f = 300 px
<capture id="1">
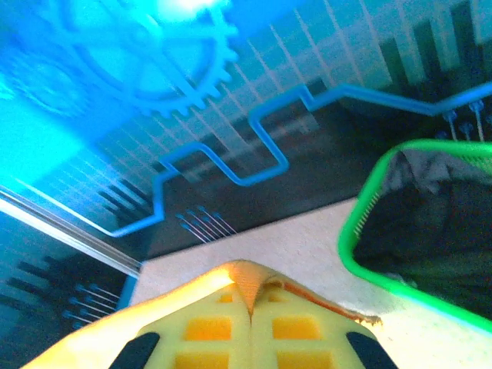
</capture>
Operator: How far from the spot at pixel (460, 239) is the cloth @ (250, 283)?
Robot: ~0.427 meters
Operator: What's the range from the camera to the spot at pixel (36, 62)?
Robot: ~0.487 meters
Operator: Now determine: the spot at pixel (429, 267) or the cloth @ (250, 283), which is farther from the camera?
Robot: The spot at pixel (429, 267)
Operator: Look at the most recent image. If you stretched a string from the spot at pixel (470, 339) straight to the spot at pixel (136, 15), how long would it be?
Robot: ~0.639 meters
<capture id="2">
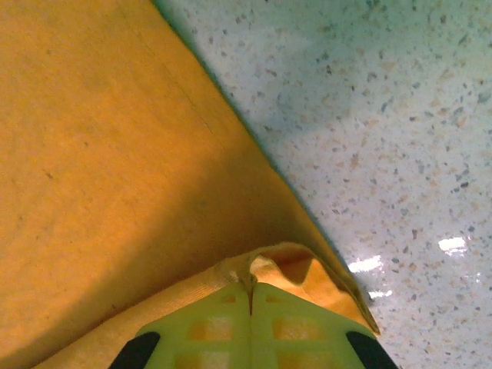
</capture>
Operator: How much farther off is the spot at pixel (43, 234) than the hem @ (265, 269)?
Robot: ~0.055 meters
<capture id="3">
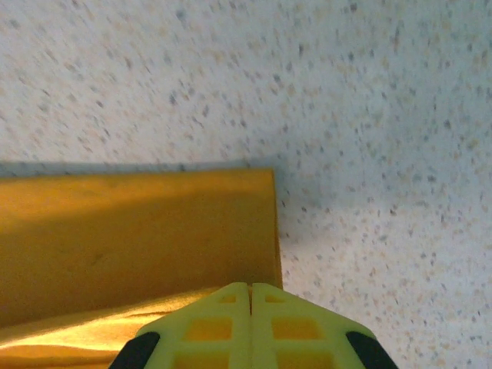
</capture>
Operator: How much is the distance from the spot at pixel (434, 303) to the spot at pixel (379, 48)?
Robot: ~0.120 meters
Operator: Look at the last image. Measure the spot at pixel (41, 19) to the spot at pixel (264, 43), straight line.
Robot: ~0.101 meters
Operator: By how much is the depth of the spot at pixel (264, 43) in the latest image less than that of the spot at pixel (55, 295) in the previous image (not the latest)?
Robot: 0.056 meters
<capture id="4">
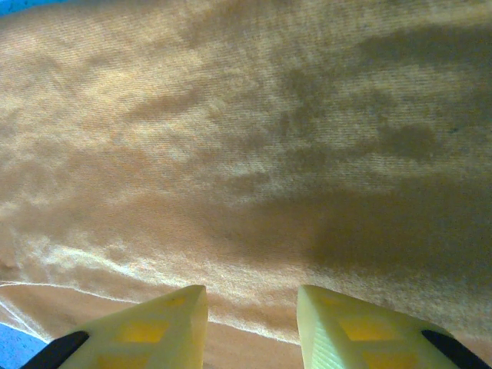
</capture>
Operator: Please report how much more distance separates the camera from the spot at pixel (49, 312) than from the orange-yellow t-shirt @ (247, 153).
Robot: ~0.096 meters
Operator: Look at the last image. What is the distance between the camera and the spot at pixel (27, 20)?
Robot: ~0.102 meters
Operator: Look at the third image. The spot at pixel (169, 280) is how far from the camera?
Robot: ~0.138 meters
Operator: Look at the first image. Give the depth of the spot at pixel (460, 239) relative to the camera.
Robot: ~0.400 meters
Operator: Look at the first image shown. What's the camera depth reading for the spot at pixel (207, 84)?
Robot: ~0.489 meters
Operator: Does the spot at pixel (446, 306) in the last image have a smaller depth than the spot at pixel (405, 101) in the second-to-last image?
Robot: Yep
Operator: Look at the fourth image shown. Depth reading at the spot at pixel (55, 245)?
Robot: ~0.153 meters
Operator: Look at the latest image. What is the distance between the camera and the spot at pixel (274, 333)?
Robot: ~0.120 meters
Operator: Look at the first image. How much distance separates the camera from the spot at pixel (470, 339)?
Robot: ~0.402 meters
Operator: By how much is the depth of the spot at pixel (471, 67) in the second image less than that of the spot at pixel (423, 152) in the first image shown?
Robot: 0.387 meters
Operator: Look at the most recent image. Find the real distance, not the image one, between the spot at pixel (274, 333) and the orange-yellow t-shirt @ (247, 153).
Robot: ~0.074 meters
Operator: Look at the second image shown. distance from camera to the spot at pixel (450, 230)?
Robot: ~0.127 meters
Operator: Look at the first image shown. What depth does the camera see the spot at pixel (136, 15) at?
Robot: ~0.418 meters
